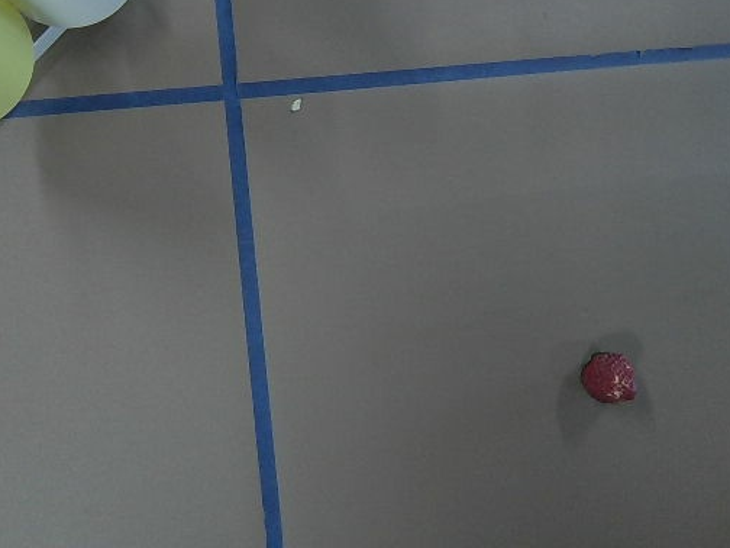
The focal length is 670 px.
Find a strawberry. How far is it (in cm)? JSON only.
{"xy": [607, 377], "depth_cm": 39.5}
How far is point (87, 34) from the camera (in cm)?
41.1
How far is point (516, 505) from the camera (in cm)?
41.1
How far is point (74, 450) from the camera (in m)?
0.39
